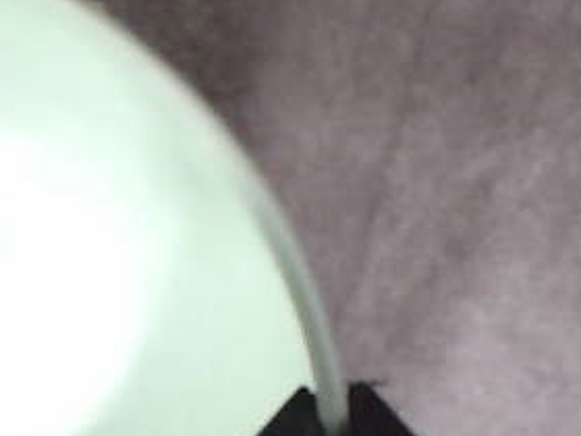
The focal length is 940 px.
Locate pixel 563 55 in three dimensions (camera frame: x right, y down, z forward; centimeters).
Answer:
(4.6, -2.8, 15.7)

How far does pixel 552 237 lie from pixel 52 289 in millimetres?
88

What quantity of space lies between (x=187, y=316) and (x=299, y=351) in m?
0.03

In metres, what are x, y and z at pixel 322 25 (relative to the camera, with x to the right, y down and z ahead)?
(0.006, -0.033, 0.161)

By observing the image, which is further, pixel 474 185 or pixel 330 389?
pixel 474 185

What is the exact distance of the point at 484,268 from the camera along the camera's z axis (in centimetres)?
16.4

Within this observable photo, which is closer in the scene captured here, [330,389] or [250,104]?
[330,389]

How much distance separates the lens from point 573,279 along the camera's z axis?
0.16m

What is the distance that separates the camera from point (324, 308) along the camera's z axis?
17.0cm

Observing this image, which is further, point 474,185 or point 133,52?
point 474,185

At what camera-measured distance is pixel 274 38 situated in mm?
163

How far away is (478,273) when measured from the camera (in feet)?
0.54

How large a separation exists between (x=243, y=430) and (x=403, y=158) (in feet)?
0.18

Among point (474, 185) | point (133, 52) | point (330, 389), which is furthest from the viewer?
point (474, 185)

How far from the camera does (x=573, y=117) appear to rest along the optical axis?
15.8cm

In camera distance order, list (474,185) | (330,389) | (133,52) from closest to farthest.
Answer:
1. (330,389)
2. (133,52)
3. (474,185)

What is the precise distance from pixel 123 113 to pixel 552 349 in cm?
8.5

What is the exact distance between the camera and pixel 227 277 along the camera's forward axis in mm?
149

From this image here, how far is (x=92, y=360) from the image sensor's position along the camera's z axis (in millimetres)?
168

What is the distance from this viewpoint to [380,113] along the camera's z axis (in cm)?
16.2

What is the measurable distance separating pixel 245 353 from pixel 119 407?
0.03m

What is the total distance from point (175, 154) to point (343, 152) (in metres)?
0.03

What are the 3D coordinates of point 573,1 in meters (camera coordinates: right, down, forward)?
(0.048, -0.036, 0.155)
